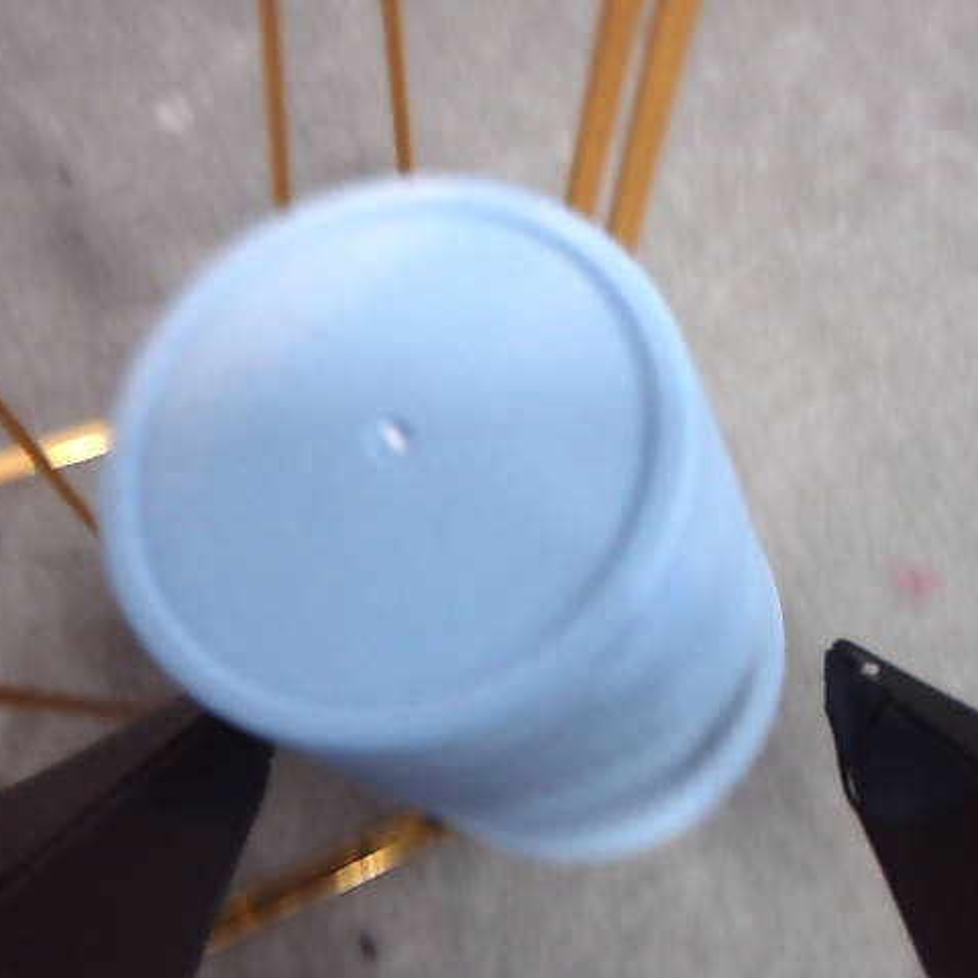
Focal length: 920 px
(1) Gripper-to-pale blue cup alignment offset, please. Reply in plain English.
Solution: Depth aside, aligning with the pale blue cup needs a move of 1.1 centimetres to the left and 4.2 centimetres up.
